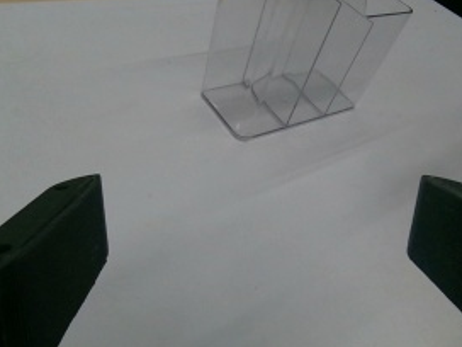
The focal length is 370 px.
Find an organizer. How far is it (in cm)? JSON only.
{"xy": [303, 39], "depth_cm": 21.3}
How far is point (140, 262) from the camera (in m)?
0.187
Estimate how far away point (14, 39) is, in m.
0.275
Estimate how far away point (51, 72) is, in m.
0.262
